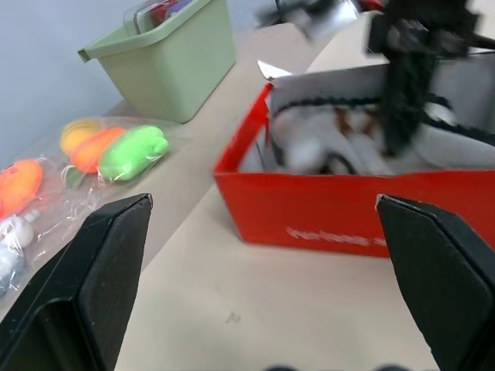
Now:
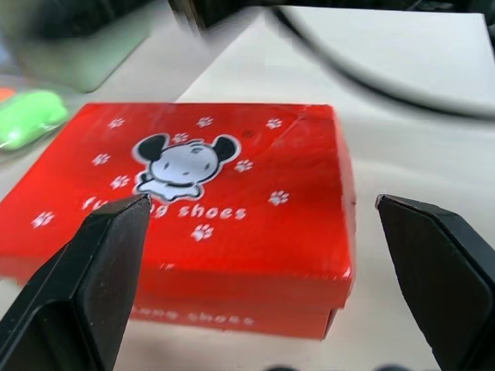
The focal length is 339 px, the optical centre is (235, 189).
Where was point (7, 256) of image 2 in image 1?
hidden
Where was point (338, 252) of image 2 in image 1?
hidden
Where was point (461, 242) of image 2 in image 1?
on the gripper
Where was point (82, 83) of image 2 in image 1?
[177, 115]
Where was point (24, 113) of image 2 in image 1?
[133, 147]
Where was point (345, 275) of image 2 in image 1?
hidden
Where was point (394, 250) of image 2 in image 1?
on the gripper
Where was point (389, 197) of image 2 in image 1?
on the gripper
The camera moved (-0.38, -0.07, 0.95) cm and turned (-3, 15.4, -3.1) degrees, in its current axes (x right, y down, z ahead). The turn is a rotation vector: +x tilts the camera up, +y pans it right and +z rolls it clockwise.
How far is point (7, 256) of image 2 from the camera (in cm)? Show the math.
Match in image 1: hidden, so can't triangulate
Depth by eye ≈ 17.3 cm
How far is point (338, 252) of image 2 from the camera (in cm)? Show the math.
Match in image 1: hidden, so can't triangulate
Depth by eye ≈ 15.2 cm
